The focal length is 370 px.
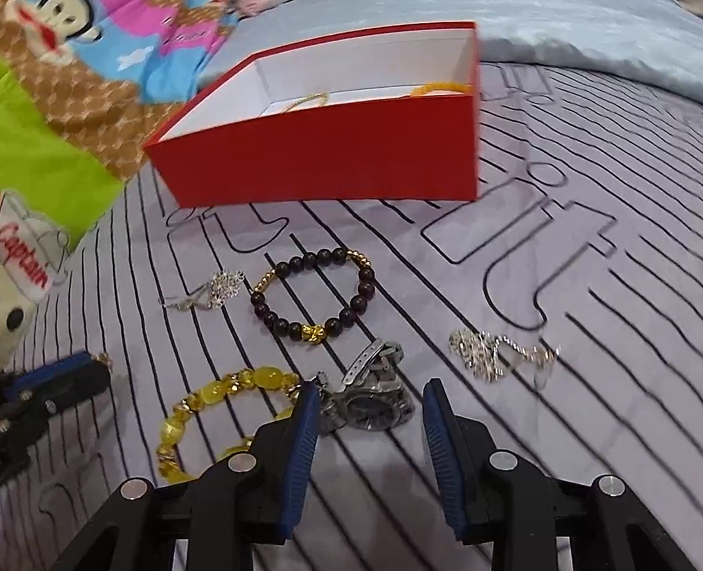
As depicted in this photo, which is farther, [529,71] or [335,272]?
[529,71]

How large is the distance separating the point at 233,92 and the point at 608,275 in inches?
13.48

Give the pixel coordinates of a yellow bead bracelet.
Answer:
(214, 420)

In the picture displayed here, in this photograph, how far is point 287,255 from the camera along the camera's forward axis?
207 mm

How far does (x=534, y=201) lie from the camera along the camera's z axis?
0.186 m

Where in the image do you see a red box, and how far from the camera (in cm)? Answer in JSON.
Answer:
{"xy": [332, 158], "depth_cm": 19.8}

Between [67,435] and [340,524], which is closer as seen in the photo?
[340,524]

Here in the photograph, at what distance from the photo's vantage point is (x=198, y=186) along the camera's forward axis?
247mm

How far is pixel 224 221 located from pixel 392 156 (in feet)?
0.415

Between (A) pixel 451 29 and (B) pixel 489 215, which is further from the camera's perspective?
(A) pixel 451 29

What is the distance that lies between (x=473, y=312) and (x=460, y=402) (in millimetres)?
42

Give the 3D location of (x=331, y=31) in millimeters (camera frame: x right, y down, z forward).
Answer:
(-30, -338, 406)

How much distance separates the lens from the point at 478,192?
0.200 meters

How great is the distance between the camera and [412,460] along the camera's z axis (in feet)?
0.416

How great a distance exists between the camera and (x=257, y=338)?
0.589ft

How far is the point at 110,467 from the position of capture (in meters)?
0.151

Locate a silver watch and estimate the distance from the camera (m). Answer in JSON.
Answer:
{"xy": [375, 408], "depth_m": 0.133}

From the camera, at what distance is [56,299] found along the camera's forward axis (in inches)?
10.13

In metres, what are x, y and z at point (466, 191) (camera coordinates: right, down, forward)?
(0.063, -0.053, 0.192)

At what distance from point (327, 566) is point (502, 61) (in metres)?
0.439

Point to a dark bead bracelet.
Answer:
(315,295)
